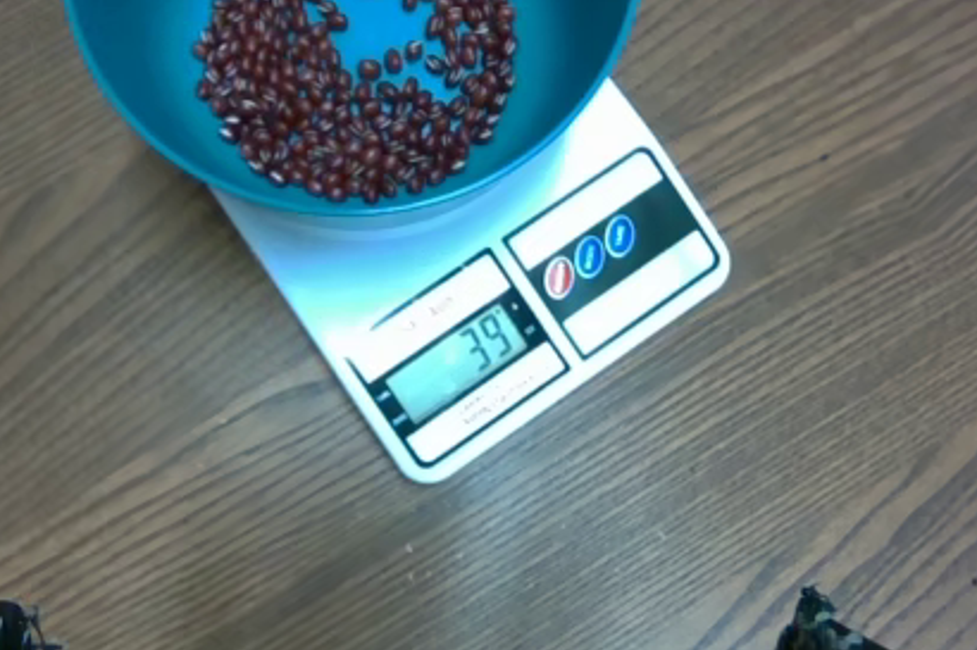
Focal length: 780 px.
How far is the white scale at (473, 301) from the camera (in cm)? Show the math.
Physical span ≈ 15.1 cm
Opposite edges: (318, 344), (645, 126)
Apparent span = √((645 − 318)² + (344 − 126)²) = 393 px
Depth = focal length × physical span ÷ apparent span = 780 × 15.1 ÷ 393 = 30.0 cm
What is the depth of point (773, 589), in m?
0.297
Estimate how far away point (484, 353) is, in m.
0.289
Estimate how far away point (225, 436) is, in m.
0.302
